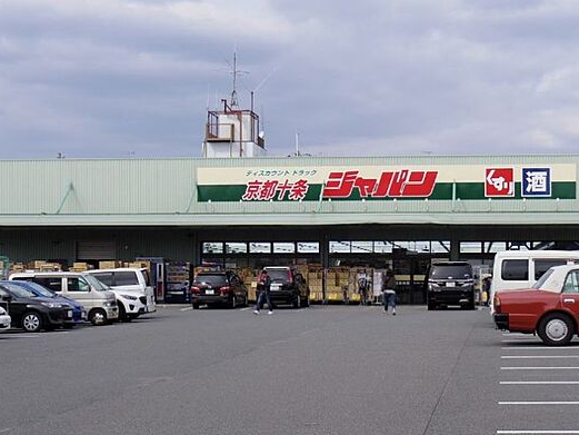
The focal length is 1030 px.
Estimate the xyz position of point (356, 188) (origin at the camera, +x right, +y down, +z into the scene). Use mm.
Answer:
(3126, -1355, 48270)

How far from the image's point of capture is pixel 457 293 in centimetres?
3835

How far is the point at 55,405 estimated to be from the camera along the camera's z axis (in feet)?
40.5

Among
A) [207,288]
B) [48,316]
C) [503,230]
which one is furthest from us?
[503,230]

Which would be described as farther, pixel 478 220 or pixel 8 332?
pixel 478 220

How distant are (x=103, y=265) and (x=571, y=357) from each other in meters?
32.7

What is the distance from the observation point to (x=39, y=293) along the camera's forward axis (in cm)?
2840

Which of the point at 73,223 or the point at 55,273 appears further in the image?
the point at 73,223

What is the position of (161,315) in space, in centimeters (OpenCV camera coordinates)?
(-457, 350, 3675)

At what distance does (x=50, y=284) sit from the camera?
1241 inches

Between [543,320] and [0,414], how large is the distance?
36.2 feet

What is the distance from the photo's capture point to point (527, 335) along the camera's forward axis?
2294 centimetres

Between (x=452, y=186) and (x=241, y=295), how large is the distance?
11.5 m

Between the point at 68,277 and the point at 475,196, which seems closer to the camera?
the point at 68,277

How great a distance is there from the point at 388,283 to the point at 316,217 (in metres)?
10.4

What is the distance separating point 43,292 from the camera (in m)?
28.8

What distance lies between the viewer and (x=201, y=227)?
48913mm

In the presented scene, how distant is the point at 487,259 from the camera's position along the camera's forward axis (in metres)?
48.7

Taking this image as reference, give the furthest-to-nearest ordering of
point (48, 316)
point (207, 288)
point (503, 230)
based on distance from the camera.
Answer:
point (503, 230), point (207, 288), point (48, 316)

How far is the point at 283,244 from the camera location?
165 feet

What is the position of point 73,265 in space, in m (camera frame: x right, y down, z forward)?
(-10.09, 2.24, 47.98)

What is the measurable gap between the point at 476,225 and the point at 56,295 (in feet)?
75.3

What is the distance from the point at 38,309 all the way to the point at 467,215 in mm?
23341
